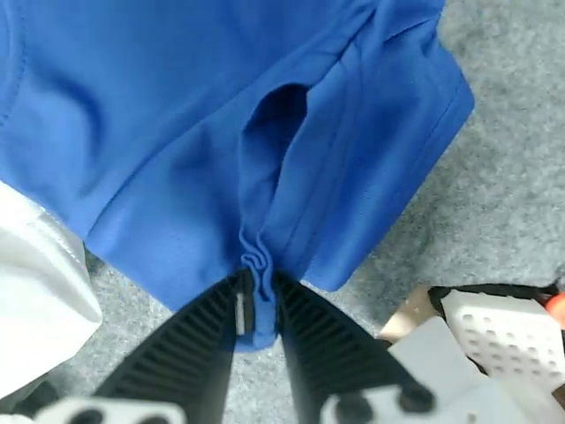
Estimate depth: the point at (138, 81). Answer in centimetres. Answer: 15.9 cm
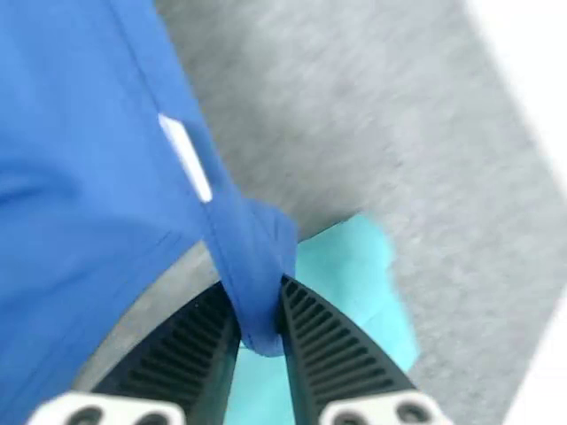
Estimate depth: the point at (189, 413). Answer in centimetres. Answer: 7.7 cm
